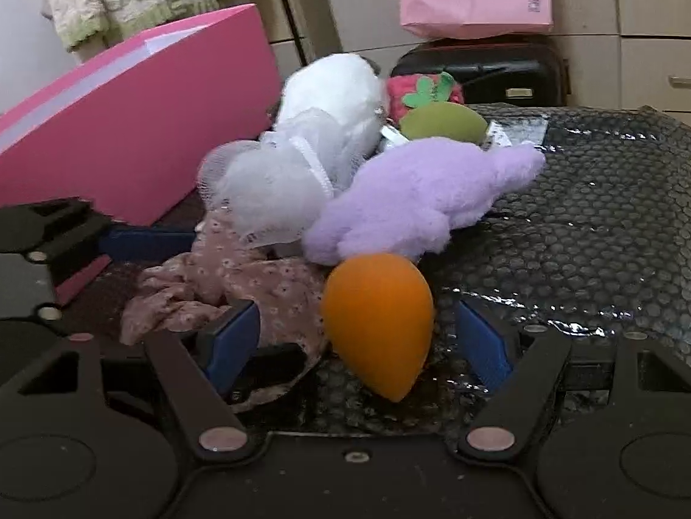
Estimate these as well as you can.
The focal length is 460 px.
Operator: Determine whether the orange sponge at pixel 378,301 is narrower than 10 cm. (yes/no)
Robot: Yes
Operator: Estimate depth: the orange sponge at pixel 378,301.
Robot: Approx. 14.4 cm
